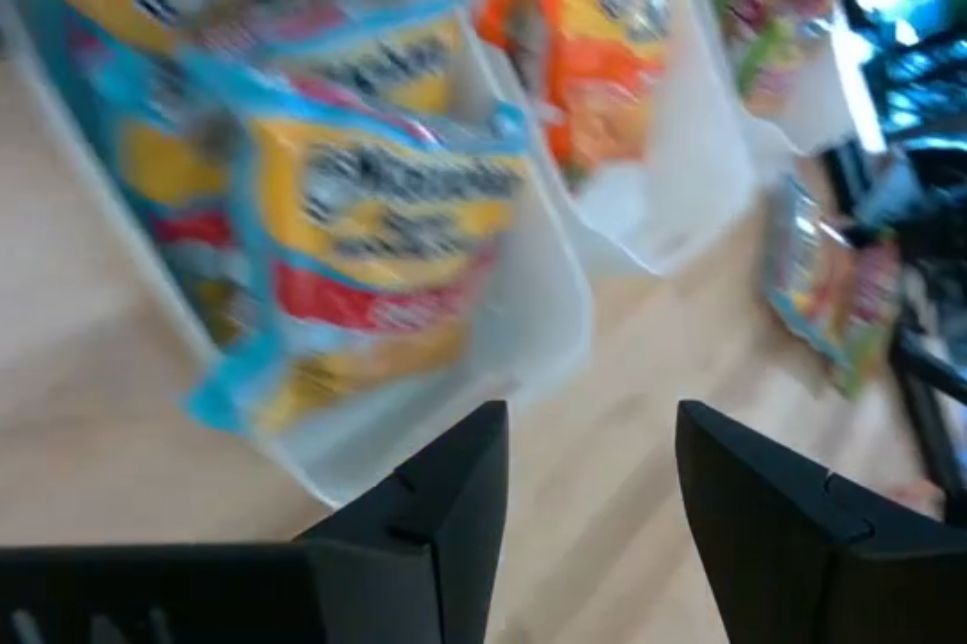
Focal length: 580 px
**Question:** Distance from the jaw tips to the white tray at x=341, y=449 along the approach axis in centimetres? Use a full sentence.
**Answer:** Measured along the approach axis, the fingertips are short of the white tray at x=341, y=449 by 12.7 cm.

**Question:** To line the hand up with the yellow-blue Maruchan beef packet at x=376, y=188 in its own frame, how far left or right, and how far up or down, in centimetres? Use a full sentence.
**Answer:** In the gripper frame, pointing the fingers straight at the yellow-blue Maruchan beef packet at x=376, y=188 calls for a shift of 6.0 cm to the left and 3.5 cm up.

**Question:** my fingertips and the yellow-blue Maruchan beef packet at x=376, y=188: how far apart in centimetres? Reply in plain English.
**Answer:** Straight-line range from the fingertips to the yellow-blue Maruchan beef packet at x=376, y=188: 11.0 cm.

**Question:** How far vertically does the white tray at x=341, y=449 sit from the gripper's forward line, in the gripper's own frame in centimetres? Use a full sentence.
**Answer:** The vertical component of the white tray at x=341, y=449's offset from the gripper axis, in the wrist image, is 8.4 cm down.

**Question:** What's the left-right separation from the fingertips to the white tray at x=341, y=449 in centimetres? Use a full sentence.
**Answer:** For the fingers to line up with the white tray at x=341, y=449, the hand should shift 9.9 cm to the left.

